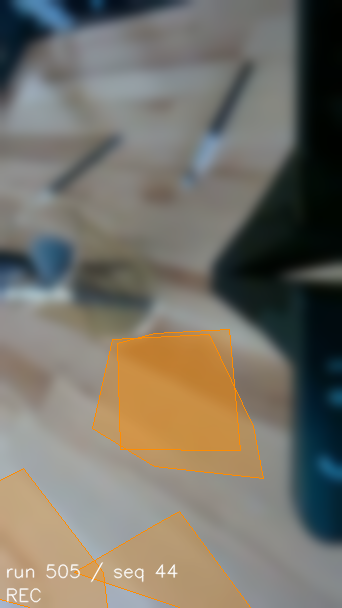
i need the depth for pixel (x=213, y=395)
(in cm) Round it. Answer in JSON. {"result_cm": 23}
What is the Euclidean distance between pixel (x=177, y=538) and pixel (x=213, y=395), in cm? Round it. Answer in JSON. {"result_cm": 10}
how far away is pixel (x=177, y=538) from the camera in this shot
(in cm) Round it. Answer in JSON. {"result_cm": 22}
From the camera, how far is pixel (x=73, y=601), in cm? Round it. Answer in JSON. {"result_cm": 23}
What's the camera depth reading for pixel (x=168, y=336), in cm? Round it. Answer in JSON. {"result_cm": 26}
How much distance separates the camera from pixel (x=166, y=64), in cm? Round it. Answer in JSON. {"result_cm": 37}
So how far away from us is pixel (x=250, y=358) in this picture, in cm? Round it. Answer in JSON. {"result_cm": 23}
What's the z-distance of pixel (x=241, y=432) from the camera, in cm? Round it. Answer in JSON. {"result_cm": 22}
